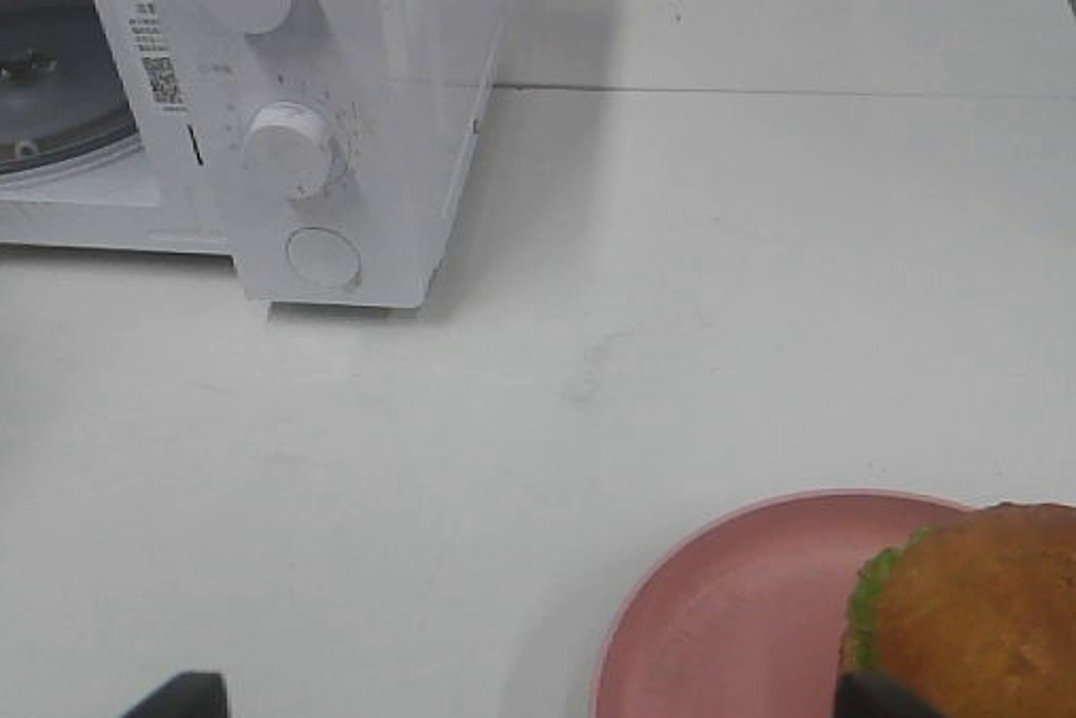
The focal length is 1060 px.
Hey, the place where the burger @ (x=1049, y=625) is: how would the microwave @ (x=285, y=137) have to move to get there, in the camera's left/right, up/down and forward/back? right by 234 millimetres, down by 178 millimetres, back by 175 millimetres
In the picture, is the round button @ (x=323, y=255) further left or further right than the burger? left
To get to the pink plate @ (x=714, y=695), must the microwave @ (x=285, y=137) move right or left in the picture? right
